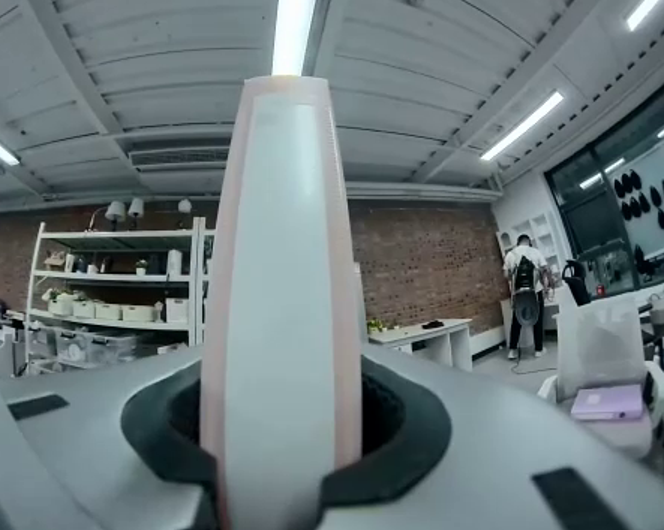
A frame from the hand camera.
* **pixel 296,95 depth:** 8 cm
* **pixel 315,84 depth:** 8 cm
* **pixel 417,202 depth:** 360 cm
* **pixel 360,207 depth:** 328 cm
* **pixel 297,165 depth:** 8 cm
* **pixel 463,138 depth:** 247 cm
